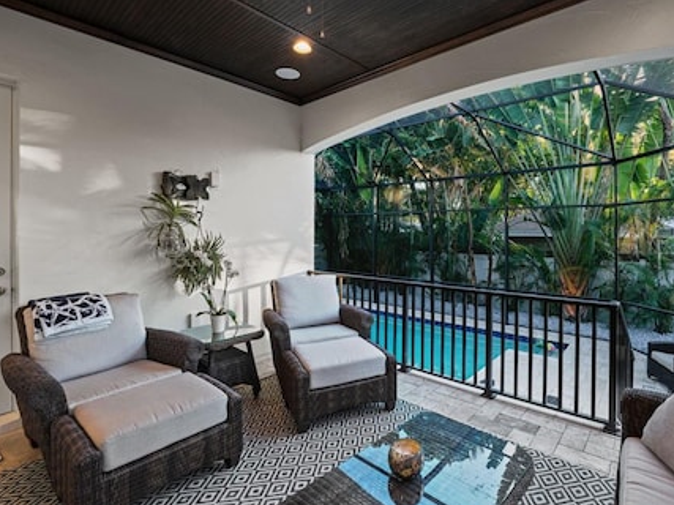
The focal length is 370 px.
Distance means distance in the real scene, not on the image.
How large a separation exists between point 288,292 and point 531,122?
13.9 ft

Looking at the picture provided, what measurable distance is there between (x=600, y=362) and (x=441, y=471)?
159 inches

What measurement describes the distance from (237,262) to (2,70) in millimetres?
2316

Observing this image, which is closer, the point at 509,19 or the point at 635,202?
the point at 509,19

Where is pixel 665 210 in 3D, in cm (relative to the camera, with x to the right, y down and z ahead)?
(398, -51, 409)

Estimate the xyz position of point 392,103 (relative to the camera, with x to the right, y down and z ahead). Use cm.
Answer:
(56, -147, 354)

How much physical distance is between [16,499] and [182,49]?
3.41 meters

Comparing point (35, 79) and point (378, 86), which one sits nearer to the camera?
point (35, 79)

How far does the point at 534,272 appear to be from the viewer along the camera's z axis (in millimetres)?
5840

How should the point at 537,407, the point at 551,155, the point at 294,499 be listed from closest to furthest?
the point at 294,499
the point at 537,407
the point at 551,155

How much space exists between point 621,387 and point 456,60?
118 inches

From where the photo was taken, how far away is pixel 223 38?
127 inches

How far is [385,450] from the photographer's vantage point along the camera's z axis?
182cm

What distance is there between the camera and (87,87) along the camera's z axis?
3.19 m

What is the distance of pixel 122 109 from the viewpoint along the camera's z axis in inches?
133

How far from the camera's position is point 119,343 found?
280cm

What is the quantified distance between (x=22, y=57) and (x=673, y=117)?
638 cm

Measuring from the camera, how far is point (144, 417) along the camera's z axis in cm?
210

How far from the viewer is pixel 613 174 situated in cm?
453

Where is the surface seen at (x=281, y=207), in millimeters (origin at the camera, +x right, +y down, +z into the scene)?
(-617, -552, 4501)

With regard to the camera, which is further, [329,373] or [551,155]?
[551,155]

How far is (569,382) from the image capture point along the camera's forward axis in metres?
4.05

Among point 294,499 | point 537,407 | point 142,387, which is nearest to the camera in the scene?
point 294,499
